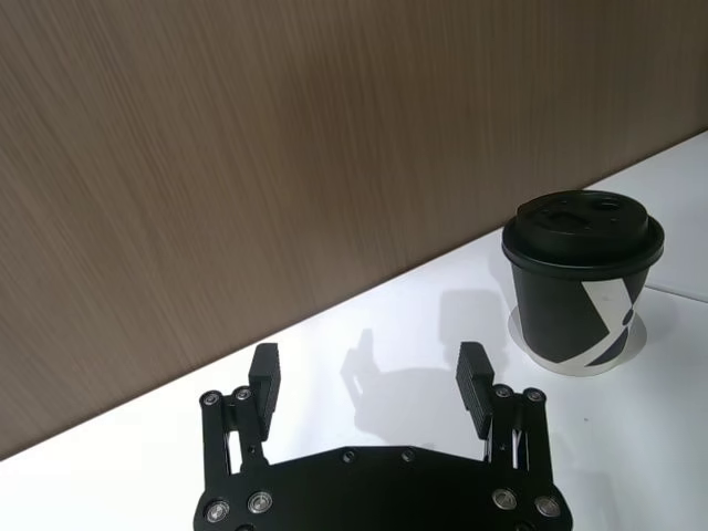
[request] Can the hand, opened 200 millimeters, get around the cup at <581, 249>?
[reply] Yes
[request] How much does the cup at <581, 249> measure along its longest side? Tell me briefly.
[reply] Approximately 119 millimeters.
